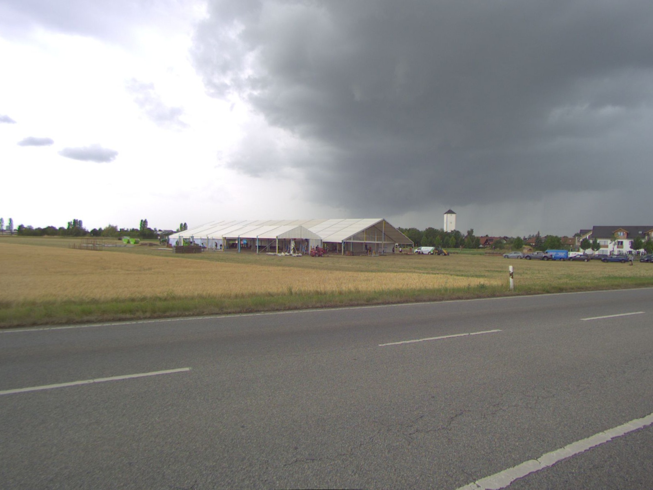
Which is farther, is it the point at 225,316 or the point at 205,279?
the point at 205,279

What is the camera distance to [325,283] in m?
16.6

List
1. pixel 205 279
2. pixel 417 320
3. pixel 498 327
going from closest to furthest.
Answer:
pixel 498 327
pixel 417 320
pixel 205 279

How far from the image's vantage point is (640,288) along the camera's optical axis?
16.7 metres

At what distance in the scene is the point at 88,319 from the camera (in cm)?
790

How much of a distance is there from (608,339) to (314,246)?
235 feet

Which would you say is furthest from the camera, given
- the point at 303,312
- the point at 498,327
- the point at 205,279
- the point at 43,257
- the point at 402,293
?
the point at 43,257

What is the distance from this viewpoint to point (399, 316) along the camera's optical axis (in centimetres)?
894

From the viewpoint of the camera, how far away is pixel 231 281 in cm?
1574

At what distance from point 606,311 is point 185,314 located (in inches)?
405

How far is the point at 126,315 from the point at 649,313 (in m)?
12.2

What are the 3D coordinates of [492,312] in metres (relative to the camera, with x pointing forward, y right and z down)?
(9.78, 4.04, 1.57)

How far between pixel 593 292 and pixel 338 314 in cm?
1136

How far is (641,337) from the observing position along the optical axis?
7.06 metres

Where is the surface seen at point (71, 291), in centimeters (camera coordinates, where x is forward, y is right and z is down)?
(1170, -744, 130)

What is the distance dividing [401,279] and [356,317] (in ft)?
37.6

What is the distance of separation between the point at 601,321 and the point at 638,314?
6.41ft

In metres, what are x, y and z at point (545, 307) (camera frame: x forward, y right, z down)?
(10.77, 5.87, 1.60)

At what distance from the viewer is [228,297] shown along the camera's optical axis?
10.7 metres

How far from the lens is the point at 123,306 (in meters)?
8.86

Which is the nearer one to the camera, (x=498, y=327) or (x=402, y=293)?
(x=498, y=327)

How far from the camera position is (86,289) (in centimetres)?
1188

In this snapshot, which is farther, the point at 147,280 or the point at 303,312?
the point at 147,280
